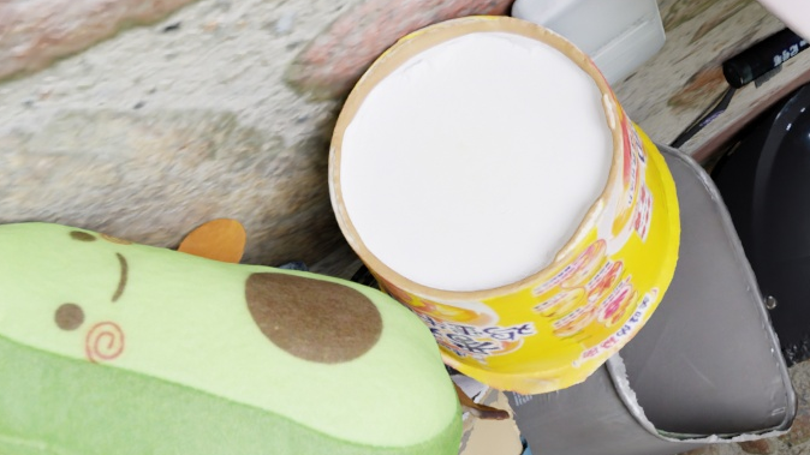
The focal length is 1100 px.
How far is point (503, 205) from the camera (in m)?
0.388
